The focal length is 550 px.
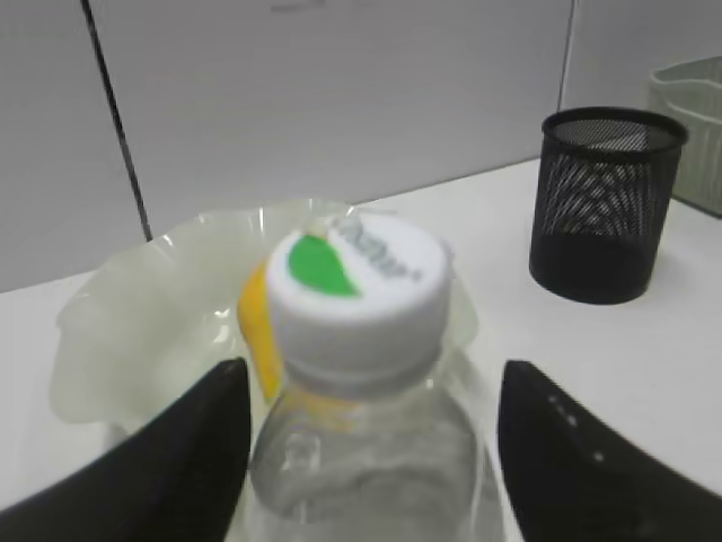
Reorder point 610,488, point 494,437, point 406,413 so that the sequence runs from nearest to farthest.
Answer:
point 610,488 < point 406,413 < point 494,437

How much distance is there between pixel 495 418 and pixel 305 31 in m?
0.29

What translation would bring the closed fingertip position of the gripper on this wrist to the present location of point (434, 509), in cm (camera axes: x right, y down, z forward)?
(1.1, 1.7, -1.6)

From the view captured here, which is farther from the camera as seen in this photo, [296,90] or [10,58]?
[296,90]

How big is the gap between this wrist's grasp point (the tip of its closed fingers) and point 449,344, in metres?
0.15

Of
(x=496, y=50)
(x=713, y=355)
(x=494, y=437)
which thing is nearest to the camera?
(x=494, y=437)

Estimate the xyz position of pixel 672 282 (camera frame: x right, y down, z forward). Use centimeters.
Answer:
(20.1, 2.1, 36.1)

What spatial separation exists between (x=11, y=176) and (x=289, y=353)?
36.4cm

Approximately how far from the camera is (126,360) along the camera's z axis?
0.969 feet

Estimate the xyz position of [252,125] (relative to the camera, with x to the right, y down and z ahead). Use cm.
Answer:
(-8.3, -9.4, 42.2)

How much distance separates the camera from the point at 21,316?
0.38 meters

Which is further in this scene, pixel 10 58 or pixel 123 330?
pixel 10 58

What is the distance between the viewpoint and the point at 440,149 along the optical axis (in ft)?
1.66

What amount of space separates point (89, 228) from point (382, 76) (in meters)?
0.25

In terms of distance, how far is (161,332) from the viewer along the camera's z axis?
32.6cm

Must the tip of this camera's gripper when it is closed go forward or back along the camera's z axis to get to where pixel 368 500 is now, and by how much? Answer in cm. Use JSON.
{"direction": "back", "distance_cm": 2.1}

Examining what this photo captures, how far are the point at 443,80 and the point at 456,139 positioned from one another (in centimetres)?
5.6

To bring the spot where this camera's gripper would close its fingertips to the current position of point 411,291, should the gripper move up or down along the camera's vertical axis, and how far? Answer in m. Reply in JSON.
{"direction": "up", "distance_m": 0.025}

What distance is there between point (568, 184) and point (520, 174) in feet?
0.65

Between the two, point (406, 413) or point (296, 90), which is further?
point (296, 90)

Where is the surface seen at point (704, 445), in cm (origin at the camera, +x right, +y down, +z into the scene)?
(15.7, 8.9, 25.5)

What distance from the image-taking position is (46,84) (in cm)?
35.2

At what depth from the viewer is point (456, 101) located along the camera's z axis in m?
0.49

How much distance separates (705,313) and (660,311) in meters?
0.03

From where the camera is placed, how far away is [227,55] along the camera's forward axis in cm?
39.0

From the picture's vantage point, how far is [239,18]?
38.2 cm

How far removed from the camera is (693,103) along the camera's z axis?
41.1 cm
